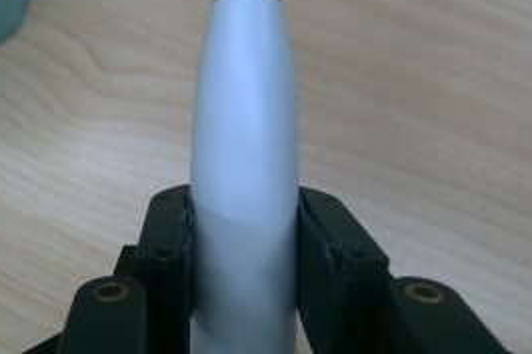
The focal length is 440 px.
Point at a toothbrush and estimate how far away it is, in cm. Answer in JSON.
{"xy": [245, 103], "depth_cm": 9.2}
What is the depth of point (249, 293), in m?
0.09
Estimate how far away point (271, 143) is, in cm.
9.2
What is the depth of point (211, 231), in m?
0.09
